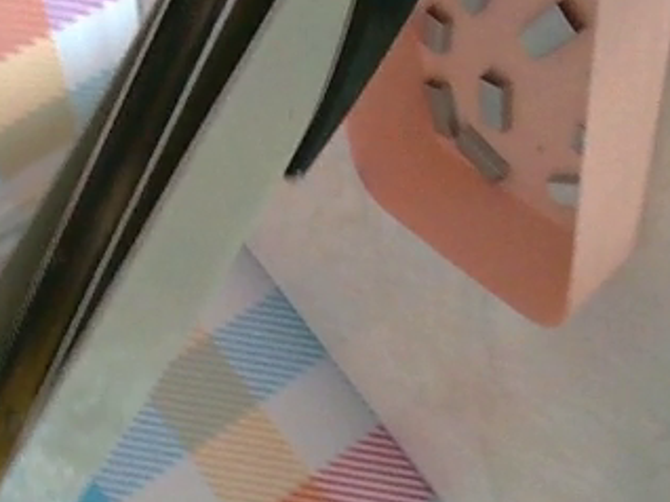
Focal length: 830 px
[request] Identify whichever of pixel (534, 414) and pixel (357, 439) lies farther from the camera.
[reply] Pixel (357, 439)
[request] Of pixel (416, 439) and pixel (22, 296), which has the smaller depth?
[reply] Pixel (22, 296)
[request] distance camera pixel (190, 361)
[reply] About 831 mm
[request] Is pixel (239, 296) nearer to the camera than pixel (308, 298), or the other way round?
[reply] Pixel (308, 298)
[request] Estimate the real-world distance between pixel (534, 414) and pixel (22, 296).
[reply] About 425 mm
